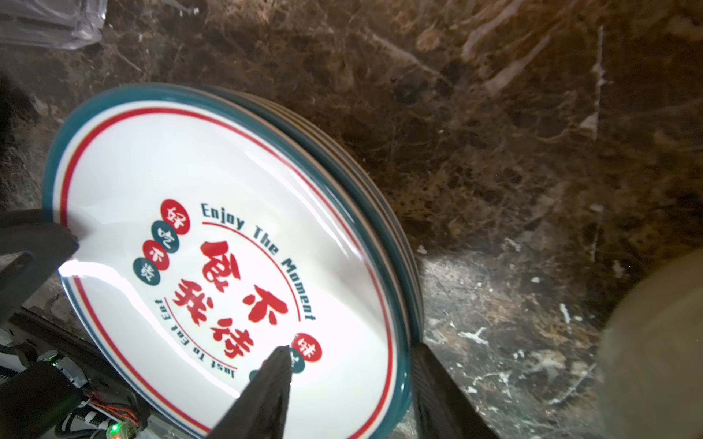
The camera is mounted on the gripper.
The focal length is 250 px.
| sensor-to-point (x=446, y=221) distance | 11.6 cm |
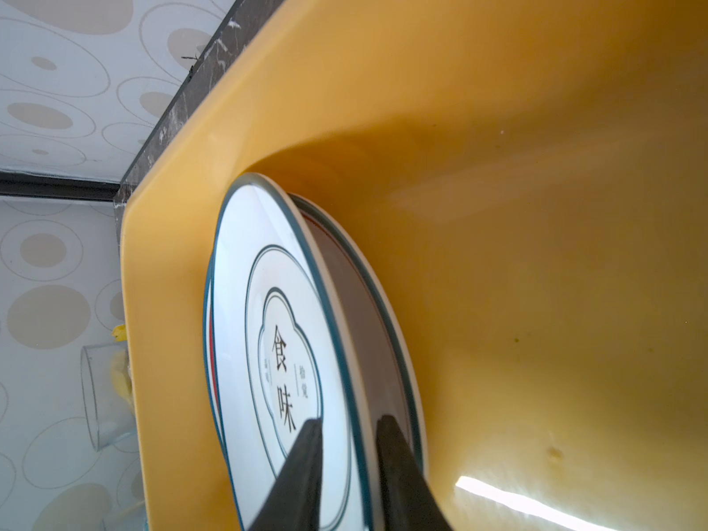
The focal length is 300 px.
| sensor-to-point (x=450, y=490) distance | 12.4 cm |
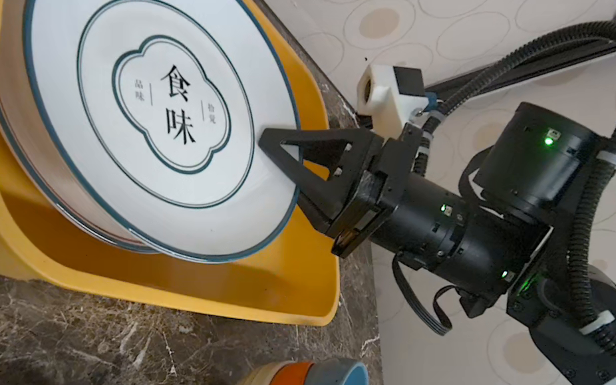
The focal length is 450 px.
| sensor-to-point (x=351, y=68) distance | 81.2 cm |
